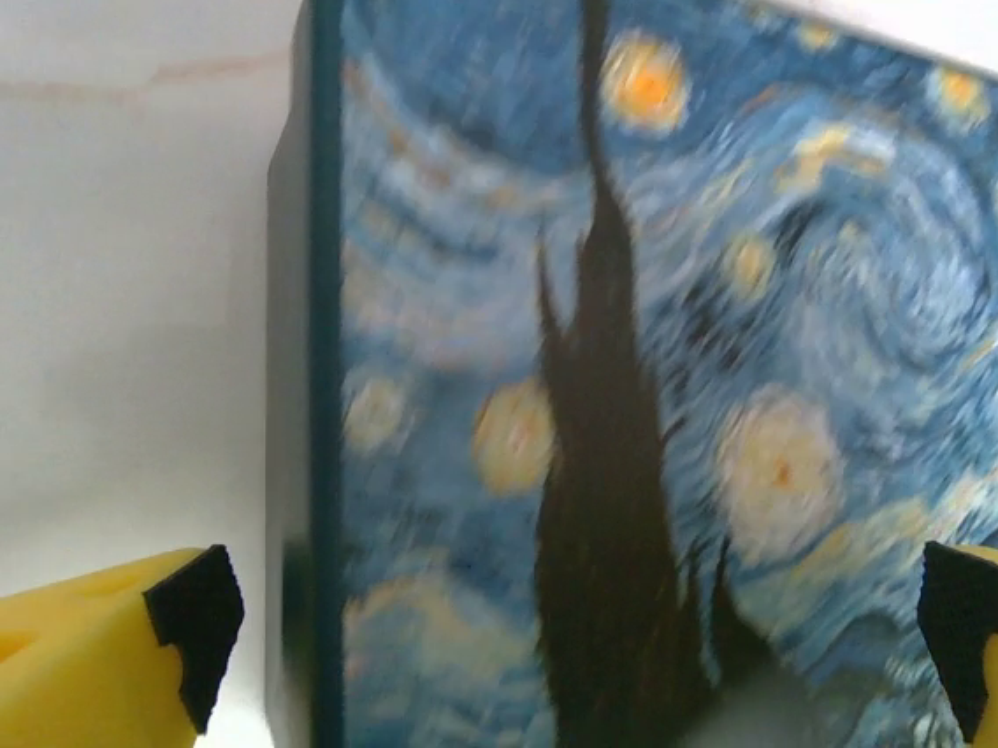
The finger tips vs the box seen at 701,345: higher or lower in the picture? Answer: lower
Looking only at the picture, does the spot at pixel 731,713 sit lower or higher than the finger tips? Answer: lower
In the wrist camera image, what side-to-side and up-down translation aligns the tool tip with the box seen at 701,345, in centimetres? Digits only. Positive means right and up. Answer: [2, 3]
